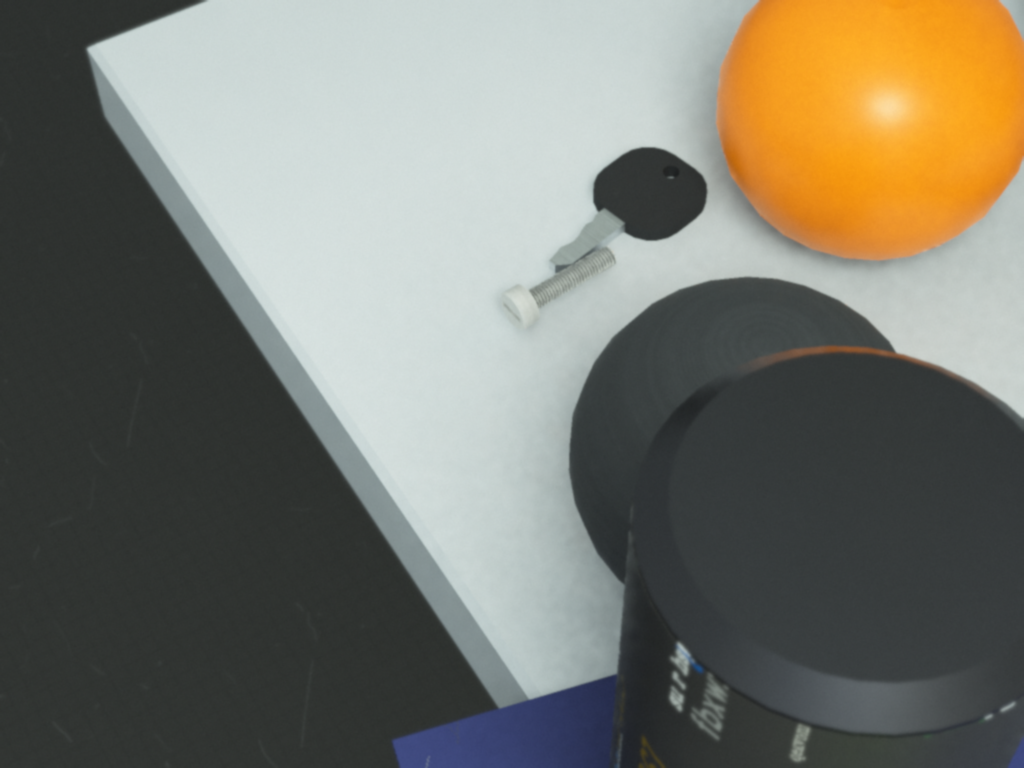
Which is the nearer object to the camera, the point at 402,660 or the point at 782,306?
the point at 782,306

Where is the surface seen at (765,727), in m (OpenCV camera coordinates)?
(0.028, 0.038, 0.193)

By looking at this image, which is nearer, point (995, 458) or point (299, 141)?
point (995, 458)

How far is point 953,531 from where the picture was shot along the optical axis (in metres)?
0.198

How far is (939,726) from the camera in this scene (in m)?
0.188

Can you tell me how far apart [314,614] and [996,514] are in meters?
0.892

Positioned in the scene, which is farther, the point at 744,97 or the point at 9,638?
the point at 9,638

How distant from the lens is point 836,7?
0.362 metres

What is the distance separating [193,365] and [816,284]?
2.735 feet

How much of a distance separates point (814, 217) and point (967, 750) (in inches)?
7.58

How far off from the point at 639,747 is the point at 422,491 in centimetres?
14.5

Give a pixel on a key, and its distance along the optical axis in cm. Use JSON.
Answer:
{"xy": [638, 202], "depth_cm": 40.8}

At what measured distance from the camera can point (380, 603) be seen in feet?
3.509

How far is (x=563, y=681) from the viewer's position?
0.338m

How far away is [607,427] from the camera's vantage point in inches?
12.12

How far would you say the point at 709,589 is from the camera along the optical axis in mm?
194

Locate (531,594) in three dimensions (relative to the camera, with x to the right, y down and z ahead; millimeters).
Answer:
(4, 42, 350)

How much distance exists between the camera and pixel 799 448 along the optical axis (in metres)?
0.205
